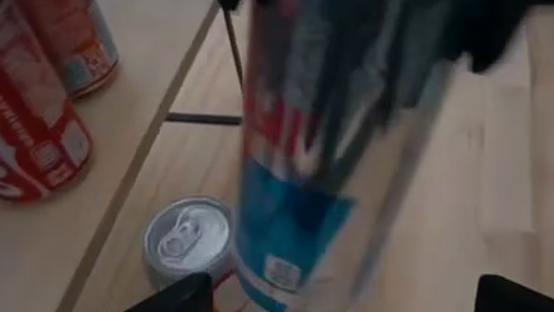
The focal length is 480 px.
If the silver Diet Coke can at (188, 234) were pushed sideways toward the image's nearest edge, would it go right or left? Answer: left
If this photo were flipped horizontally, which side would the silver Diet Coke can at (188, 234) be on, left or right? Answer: right
